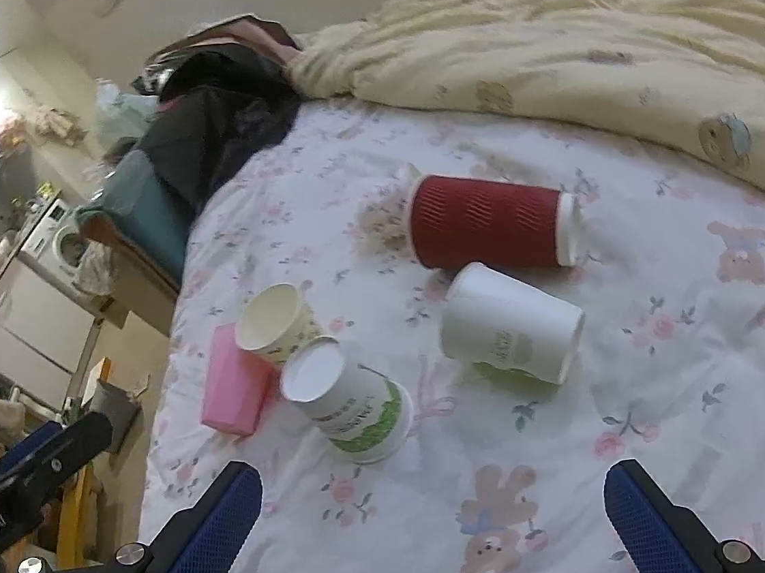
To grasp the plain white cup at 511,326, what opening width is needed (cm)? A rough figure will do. The real-world width of the plain white cup at 511,326 is close to 6cm.
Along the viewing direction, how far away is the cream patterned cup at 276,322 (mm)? The camera is separated from the cream patterned cup at 276,322 by 333mm.
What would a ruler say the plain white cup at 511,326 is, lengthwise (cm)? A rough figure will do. At its longest, the plain white cup at 511,326 measures roughly 9cm.
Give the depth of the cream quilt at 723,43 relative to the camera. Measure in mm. The cream quilt at 723,43 lies at roughly 307mm from the camera.
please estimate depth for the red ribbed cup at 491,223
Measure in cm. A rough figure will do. Measured from the camera, the red ribbed cup at 491,223 is 31cm away.
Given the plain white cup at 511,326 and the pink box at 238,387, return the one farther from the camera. Of the plain white cup at 511,326 and the pink box at 238,387, the one sitting further away is the pink box.
